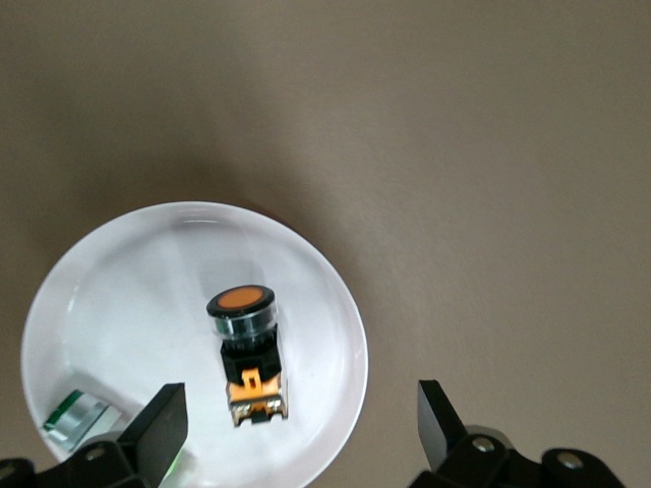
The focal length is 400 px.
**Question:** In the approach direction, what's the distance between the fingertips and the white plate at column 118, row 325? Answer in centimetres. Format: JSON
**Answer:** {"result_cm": 6.2}

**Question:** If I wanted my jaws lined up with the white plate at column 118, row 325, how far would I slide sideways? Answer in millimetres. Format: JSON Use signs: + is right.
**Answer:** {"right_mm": -108}

